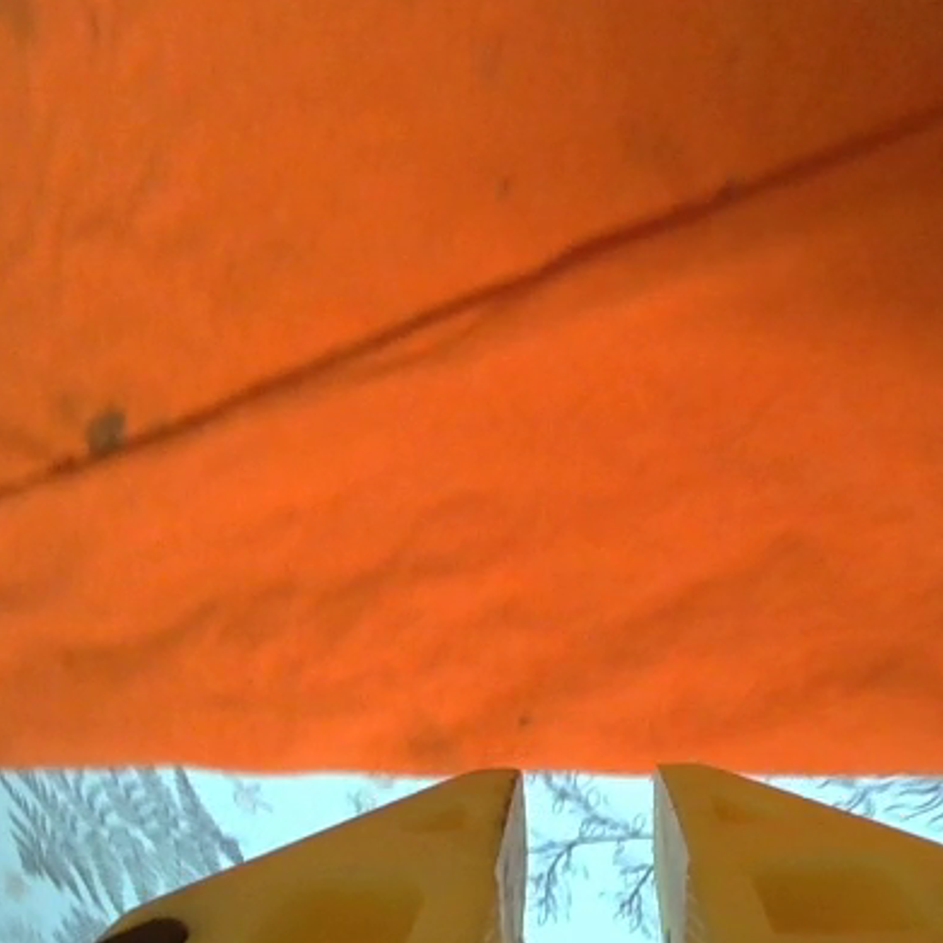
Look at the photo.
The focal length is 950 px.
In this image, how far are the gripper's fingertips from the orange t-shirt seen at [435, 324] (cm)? About 9.8 cm.
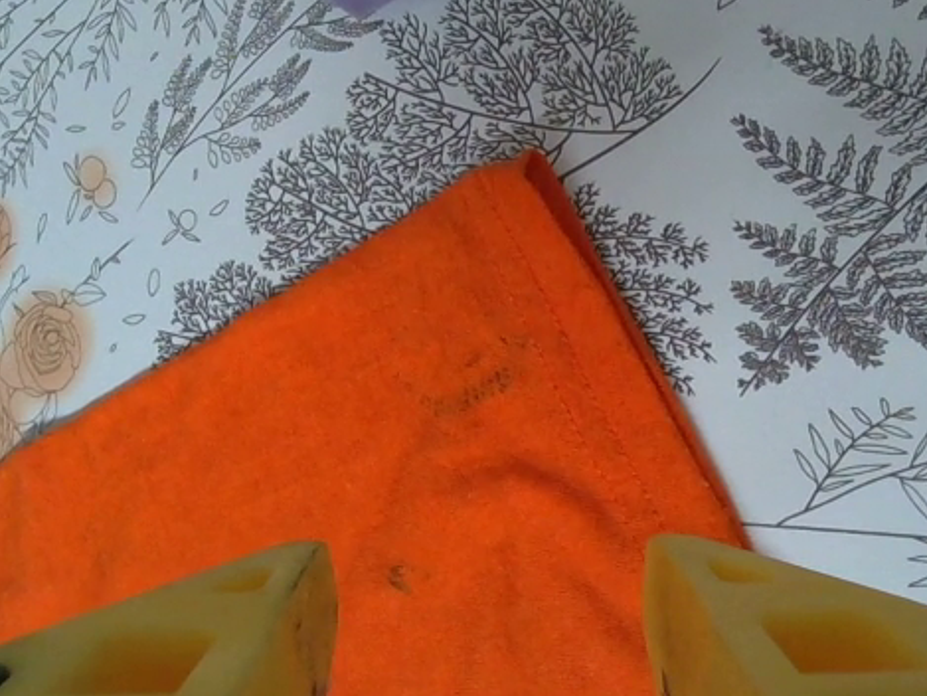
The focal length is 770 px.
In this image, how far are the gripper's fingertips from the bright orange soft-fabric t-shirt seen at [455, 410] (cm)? About 8.2 cm.
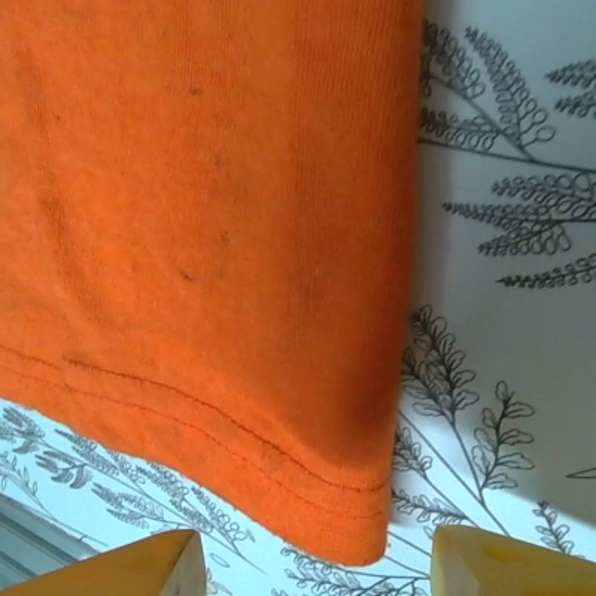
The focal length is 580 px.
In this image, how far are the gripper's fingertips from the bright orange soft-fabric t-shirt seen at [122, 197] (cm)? About 7.6 cm.
